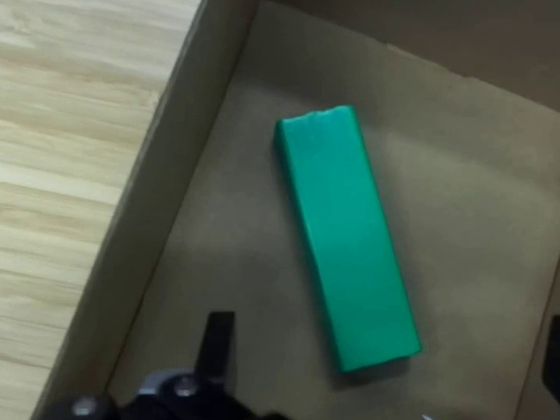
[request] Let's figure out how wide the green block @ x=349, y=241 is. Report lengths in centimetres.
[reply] About 2.9 centimeters.
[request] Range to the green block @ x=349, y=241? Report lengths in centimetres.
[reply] About 19.3 centimeters.
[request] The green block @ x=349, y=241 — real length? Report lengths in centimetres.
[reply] About 8.9 centimeters.
